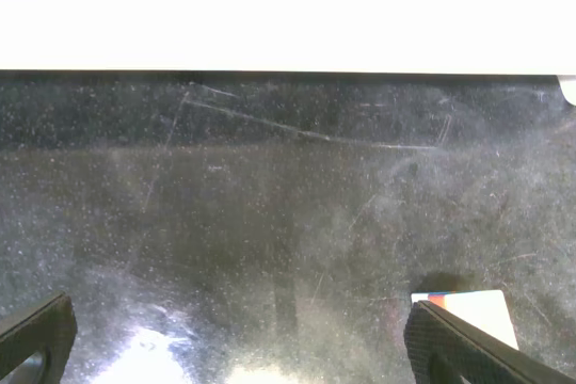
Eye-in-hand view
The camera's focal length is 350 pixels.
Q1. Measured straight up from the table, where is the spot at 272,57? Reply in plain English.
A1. Its height is 9.2 cm.

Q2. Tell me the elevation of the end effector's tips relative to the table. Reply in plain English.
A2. I'd estimate 21.5 cm.

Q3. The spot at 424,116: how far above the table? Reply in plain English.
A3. It's 0.0 cm up.

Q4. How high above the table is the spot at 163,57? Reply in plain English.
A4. Its height is 9.3 cm.

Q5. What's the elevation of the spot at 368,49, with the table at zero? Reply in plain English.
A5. Its height is 9.8 cm.

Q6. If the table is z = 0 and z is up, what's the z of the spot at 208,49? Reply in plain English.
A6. It's 9.5 cm up.

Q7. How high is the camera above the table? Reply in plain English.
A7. It's 31.8 cm up.

